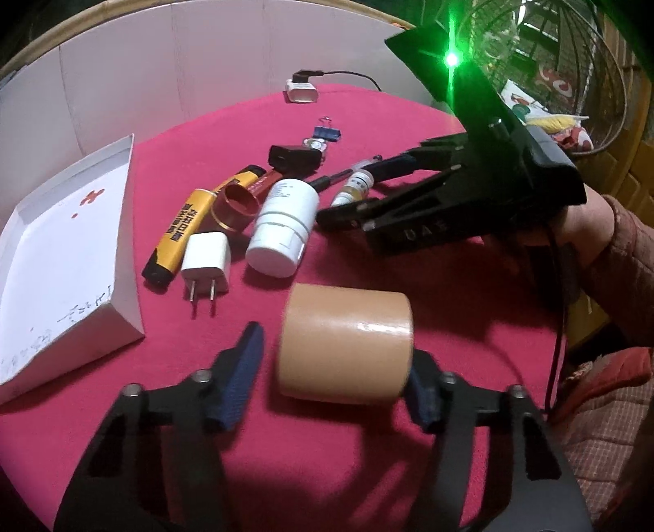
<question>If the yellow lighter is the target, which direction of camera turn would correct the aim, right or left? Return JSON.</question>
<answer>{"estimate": "left"}</answer>
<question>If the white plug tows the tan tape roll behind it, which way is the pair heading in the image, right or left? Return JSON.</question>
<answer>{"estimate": "left"}</answer>
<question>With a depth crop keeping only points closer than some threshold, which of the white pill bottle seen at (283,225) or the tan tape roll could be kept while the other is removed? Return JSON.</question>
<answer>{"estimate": "the tan tape roll"}</answer>
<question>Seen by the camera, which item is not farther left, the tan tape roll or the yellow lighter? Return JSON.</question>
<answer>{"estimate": "the tan tape roll"}</answer>
